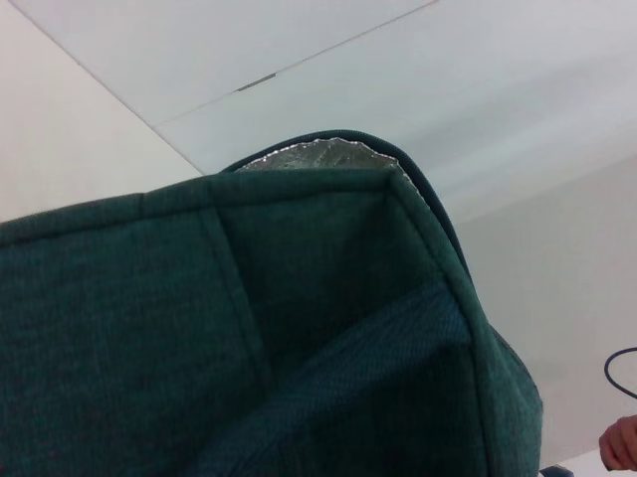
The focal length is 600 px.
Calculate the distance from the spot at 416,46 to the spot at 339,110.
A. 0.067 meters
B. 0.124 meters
B. 0.124 meters
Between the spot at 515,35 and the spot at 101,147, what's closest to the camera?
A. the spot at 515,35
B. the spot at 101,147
B. the spot at 101,147
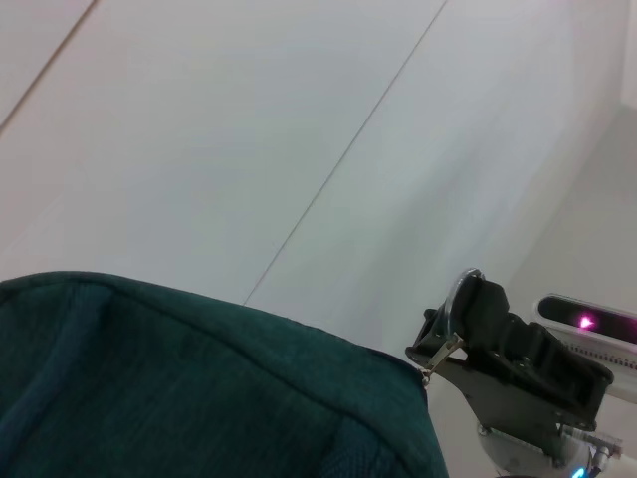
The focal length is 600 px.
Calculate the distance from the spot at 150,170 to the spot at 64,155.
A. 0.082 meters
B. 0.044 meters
A. 0.082 meters
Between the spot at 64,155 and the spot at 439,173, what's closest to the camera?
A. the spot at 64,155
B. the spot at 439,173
A. the spot at 64,155
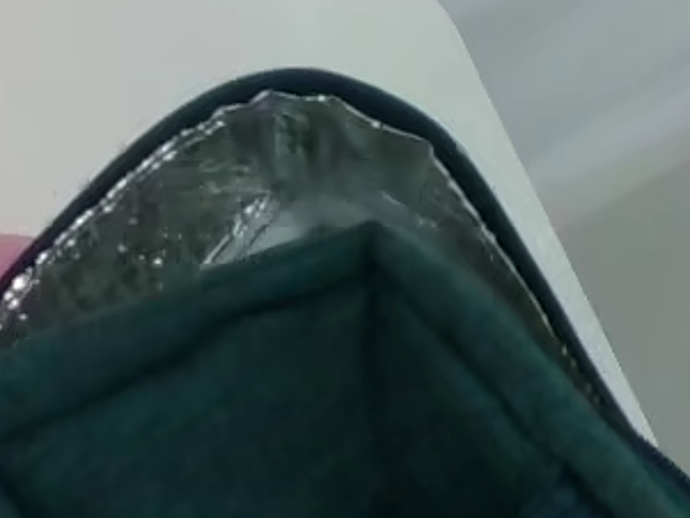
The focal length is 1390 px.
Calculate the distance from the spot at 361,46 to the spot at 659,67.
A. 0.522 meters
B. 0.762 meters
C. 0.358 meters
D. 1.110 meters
A. 0.522 meters
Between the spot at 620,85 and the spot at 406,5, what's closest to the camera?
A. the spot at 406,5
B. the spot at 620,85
A. the spot at 406,5
